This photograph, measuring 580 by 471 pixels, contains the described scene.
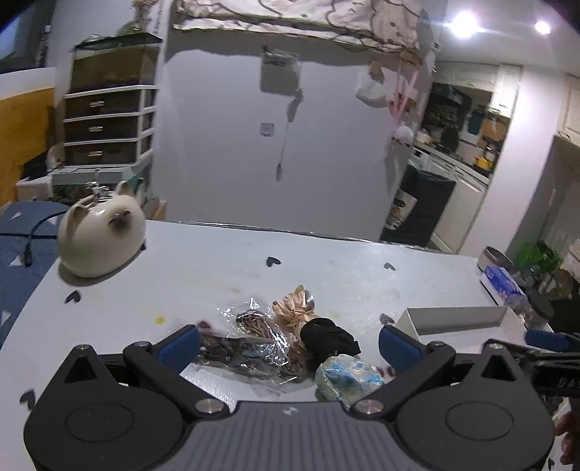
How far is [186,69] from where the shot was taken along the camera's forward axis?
2.582ft

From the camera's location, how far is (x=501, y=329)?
45.1cm

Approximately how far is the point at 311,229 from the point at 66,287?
3.580 feet

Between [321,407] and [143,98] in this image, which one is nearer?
[321,407]

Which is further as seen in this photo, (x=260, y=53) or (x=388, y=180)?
(x=388, y=180)

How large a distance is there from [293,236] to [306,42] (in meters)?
0.82

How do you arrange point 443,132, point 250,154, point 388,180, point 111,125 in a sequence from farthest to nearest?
point 443,132, point 388,180, point 250,154, point 111,125

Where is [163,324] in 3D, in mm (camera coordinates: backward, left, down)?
(-332, 170, 80)

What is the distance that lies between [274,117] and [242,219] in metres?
0.48

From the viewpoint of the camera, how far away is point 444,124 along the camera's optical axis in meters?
2.55

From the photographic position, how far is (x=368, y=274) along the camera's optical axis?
525mm

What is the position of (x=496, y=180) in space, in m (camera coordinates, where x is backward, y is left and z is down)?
(-1.545, -1.576, -0.647)

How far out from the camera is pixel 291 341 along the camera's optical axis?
13.20 inches

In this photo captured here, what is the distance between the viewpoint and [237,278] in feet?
1.45

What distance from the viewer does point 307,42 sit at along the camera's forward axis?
77.3 cm

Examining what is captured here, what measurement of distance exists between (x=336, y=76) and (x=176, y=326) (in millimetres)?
1051

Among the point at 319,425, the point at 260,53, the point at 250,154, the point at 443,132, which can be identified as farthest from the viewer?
the point at 443,132

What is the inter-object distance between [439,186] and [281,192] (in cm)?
87.1

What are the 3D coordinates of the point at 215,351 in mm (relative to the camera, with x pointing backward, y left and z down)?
(-300, 87, 103)

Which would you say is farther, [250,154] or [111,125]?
[250,154]

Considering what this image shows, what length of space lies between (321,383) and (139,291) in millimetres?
293

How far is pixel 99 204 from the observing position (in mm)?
342

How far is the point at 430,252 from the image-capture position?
2.181 ft
